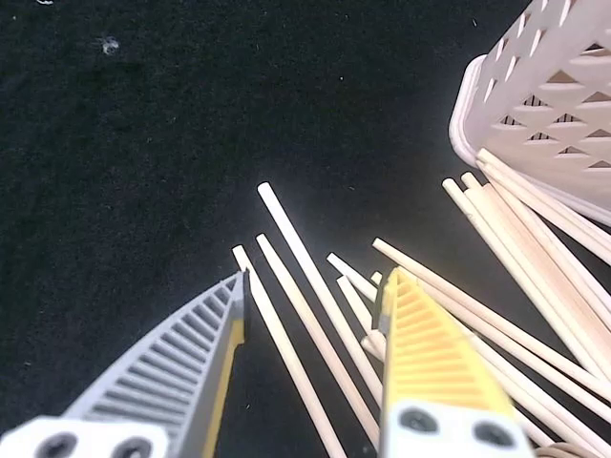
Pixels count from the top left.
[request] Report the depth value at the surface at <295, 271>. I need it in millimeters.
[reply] 187 millimeters
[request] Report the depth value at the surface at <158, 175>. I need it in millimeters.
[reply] 189 millimeters
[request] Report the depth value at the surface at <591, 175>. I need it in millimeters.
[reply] 193 millimeters
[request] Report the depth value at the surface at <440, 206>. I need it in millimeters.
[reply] 209 millimeters
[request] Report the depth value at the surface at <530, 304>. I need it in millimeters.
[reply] 201 millimeters
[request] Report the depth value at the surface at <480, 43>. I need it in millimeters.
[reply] 245 millimeters
